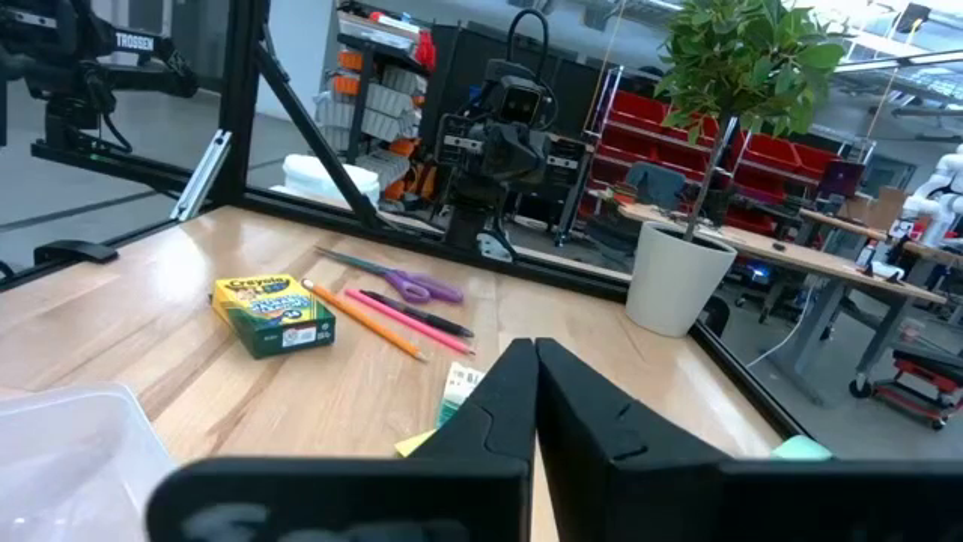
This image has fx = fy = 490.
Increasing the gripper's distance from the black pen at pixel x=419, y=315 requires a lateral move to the right.
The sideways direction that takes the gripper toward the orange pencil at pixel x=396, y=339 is left.
